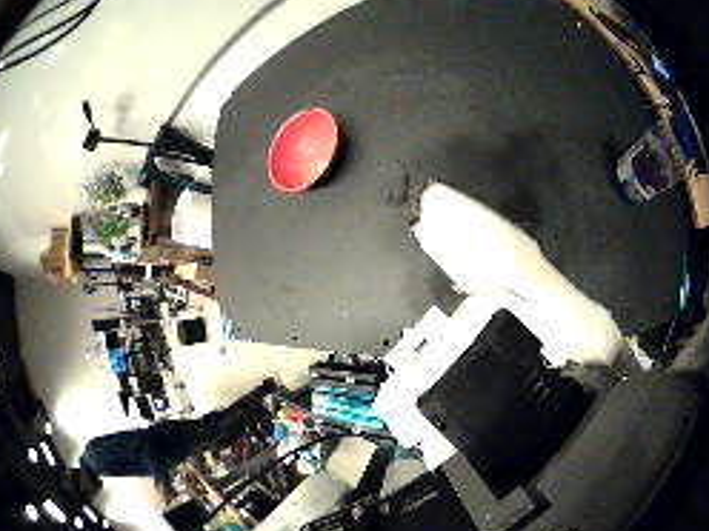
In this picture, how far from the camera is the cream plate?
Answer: The camera can't see the cream plate from here.
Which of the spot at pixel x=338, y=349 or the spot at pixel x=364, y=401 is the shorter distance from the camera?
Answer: The spot at pixel x=338, y=349.
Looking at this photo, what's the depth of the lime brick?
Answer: I can't spot any lime brick.
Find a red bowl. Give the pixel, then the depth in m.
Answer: x=301, y=152, 0.423 meters
